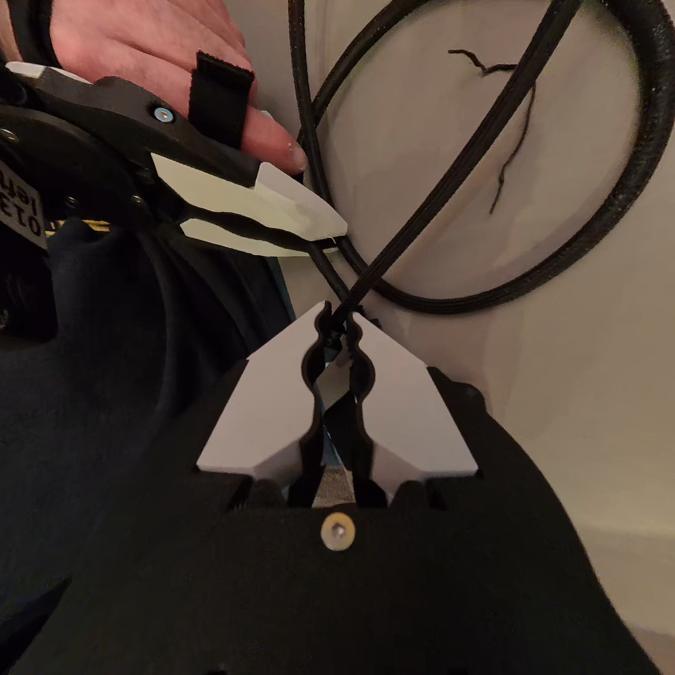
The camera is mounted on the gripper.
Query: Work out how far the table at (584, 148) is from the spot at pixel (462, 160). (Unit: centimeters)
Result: 4.3 centimeters
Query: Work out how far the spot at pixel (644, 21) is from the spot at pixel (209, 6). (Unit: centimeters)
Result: 16.7 centimeters
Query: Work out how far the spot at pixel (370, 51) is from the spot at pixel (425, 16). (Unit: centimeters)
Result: 3.0 centimeters
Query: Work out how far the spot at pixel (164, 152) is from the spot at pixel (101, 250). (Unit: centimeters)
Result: 19.1 centimeters
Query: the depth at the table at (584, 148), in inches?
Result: 3.9 inches
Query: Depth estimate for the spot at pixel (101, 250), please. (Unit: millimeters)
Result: 246 millimeters
